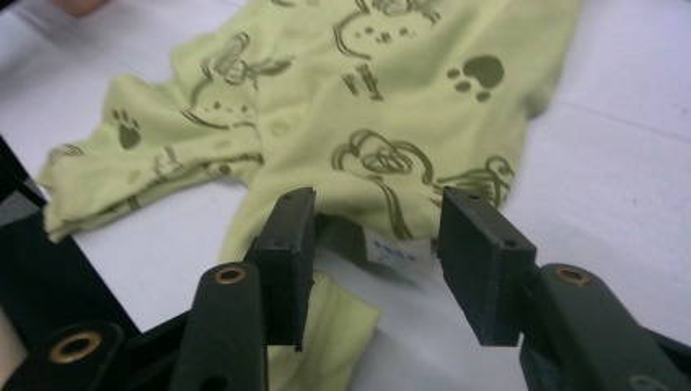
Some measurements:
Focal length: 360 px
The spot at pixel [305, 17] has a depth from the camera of 0.252 metres.
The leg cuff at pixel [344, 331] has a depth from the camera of 0.141 metres.
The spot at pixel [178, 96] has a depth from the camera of 0.246 metres.
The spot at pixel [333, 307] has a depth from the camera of 0.142 metres.
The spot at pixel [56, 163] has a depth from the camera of 0.224 metres.
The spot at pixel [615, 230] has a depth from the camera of 0.135 metres.
